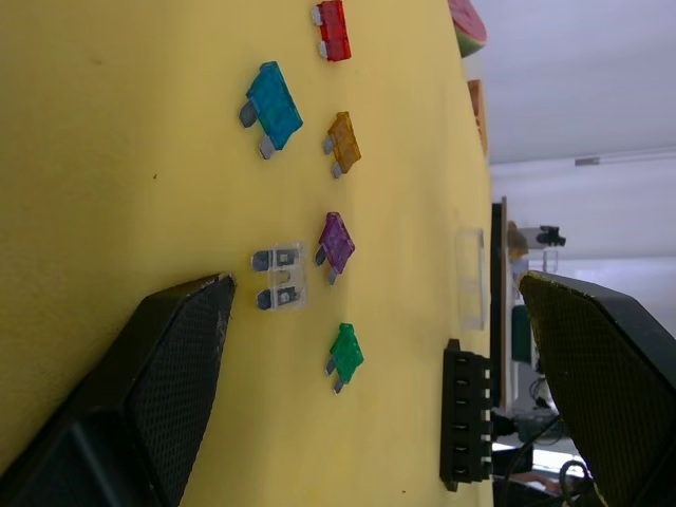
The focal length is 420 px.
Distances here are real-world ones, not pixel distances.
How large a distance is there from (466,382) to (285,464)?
0.229 m

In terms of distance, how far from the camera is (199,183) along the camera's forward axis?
0.091 m

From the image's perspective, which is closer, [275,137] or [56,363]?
[56,363]

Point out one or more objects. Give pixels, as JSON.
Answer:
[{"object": "clear cover", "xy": [470, 276]}]

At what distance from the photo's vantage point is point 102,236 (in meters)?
0.070

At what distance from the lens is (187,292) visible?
0.246 ft

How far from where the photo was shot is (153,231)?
7.9 cm

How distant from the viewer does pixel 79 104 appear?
0.219ft

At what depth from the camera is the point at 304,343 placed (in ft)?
0.425

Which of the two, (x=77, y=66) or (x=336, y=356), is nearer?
(x=77, y=66)

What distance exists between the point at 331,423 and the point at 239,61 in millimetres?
117

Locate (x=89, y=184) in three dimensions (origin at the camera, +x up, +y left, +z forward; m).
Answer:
(0.012, 0.041, 0.068)

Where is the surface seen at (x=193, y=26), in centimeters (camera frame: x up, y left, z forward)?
(5.0, 3.2, 9.0)

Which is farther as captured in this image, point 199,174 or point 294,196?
point 294,196

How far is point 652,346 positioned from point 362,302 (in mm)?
121

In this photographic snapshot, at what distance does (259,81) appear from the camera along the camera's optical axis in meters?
0.105

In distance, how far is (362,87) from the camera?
0.588 ft

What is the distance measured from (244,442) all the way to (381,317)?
0.106 m
